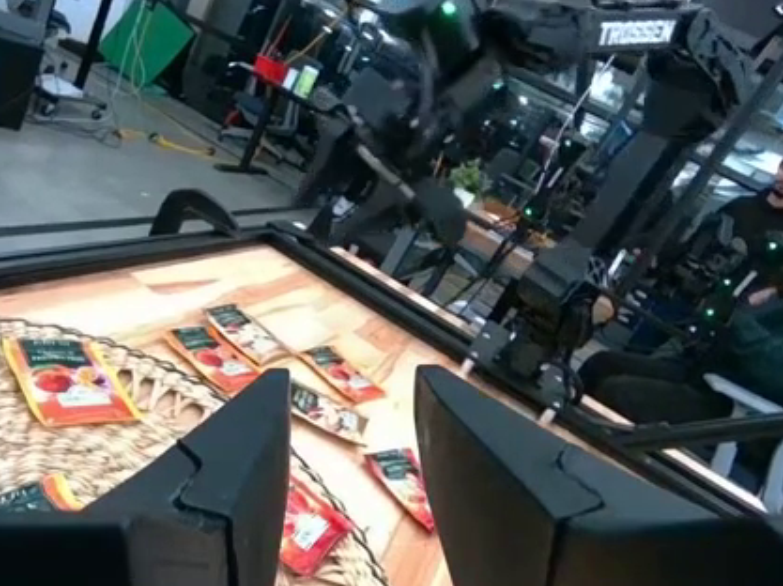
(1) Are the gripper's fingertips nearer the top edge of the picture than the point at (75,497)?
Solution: Yes.
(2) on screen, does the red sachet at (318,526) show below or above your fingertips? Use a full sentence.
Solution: The red sachet at (318,526) appears below the fingertips in the photo.
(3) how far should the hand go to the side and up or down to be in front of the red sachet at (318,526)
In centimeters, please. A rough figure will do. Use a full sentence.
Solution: In the wrist camera view, aligning the jaws with the red sachet at (318,526) takes a move of 0cm left and 19cm down.
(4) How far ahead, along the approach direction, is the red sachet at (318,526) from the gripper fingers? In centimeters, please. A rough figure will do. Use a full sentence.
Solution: Depth-wise, along the approach, the red sachet at (318,526) lies in front of the fingers by 19cm.
